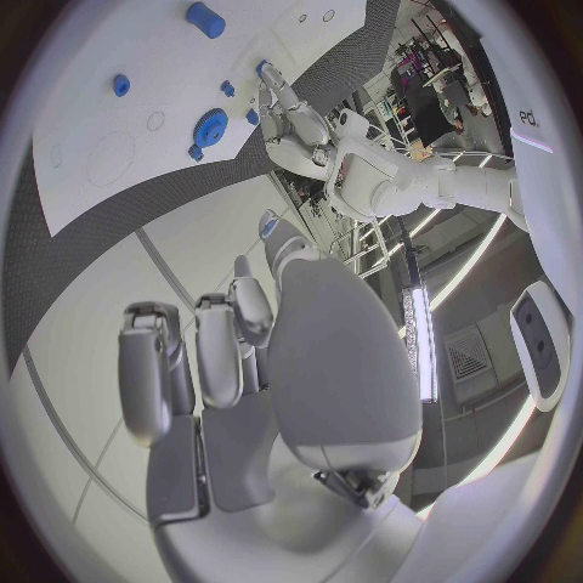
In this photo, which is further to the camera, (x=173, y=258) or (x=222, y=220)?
(x=222, y=220)

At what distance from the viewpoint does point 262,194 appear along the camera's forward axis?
1236 millimetres

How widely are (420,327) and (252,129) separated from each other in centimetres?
76.7

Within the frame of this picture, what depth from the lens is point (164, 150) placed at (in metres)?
0.17

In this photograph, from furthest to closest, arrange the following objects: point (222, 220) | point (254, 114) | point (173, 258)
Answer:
point (222, 220) → point (173, 258) → point (254, 114)

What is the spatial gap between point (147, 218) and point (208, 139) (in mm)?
196

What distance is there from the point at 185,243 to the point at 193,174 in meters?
0.75

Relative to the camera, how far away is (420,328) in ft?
1.68

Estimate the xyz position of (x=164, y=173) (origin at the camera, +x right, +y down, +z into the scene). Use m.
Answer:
(-0.210, -0.165, 0.210)

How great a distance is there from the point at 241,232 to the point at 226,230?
129mm

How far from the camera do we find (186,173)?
27.0 cm

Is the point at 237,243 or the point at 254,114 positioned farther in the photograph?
the point at 237,243

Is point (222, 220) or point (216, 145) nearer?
point (216, 145)

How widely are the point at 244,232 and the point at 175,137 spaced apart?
108.1 centimetres

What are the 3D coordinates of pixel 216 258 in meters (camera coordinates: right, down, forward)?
(-0.495, -0.192, 1.110)

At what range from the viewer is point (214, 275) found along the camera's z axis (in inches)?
44.38

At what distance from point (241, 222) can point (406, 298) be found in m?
1.12

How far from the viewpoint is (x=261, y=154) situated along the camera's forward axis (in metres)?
0.49

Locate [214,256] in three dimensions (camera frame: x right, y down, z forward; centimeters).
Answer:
(-50.7, -19.7, 109.3)

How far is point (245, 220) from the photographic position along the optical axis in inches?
47.15

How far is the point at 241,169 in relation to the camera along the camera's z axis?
18.89 inches

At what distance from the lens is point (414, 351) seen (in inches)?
19.82

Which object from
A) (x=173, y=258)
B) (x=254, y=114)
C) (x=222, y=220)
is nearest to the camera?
(x=254, y=114)
